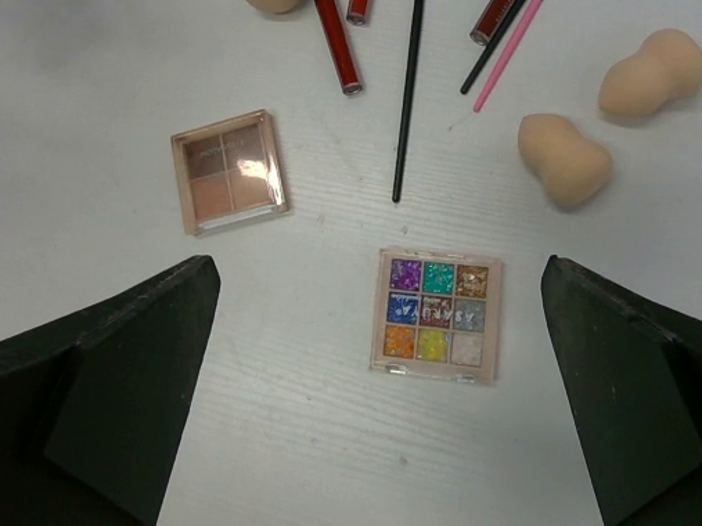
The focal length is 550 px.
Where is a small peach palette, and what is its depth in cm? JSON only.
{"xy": [229, 168], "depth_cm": 34.8}
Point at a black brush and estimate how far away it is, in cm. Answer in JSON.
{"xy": [410, 76], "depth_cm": 33.8}
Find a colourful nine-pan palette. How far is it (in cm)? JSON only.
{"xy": [436, 314], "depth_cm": 31.0}
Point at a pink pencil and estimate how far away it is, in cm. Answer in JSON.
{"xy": [519, 31], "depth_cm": 32.9}
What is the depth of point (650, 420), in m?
0.088
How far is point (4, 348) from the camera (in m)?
0.085
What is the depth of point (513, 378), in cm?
30.1
